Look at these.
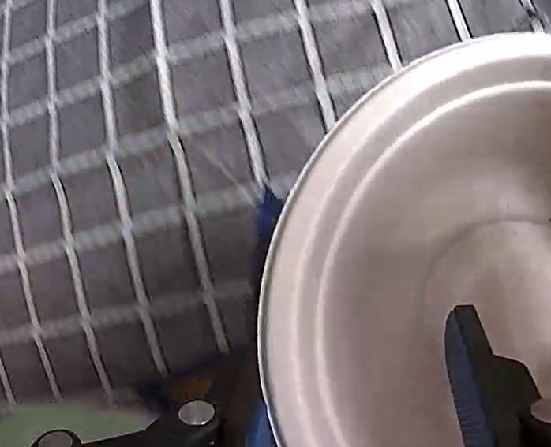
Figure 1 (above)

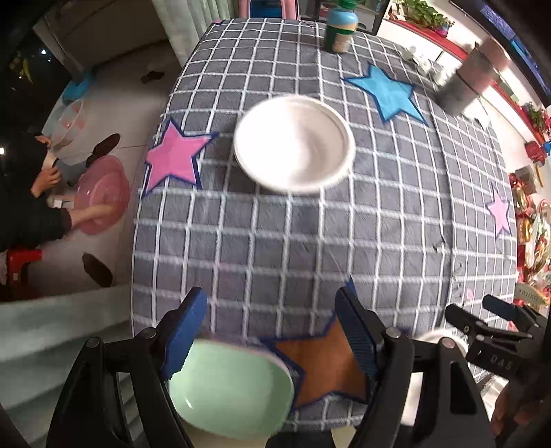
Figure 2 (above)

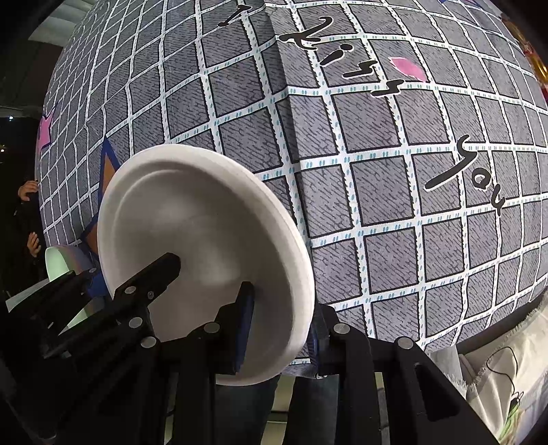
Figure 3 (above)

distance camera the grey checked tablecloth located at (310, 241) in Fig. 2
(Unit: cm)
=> 23.9 cm.
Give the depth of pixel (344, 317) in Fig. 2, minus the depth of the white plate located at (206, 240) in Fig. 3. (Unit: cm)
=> -3.1 cm.
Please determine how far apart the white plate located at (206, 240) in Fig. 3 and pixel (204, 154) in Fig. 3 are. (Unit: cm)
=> 6.7 cm.
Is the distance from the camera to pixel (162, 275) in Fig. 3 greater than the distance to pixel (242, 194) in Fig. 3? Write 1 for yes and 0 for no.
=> 1
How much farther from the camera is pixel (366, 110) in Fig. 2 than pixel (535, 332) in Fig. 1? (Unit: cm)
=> 11.3 cm.
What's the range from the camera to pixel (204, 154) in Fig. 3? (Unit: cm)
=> 7.1 cm.
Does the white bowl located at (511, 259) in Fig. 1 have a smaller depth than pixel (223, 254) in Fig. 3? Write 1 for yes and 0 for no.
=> 0
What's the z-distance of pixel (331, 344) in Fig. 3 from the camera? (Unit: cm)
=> 7.2 cm.
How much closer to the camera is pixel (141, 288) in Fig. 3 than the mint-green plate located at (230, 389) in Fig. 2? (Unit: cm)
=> 10.6 cm.
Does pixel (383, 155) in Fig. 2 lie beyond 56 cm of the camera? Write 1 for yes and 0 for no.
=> 0
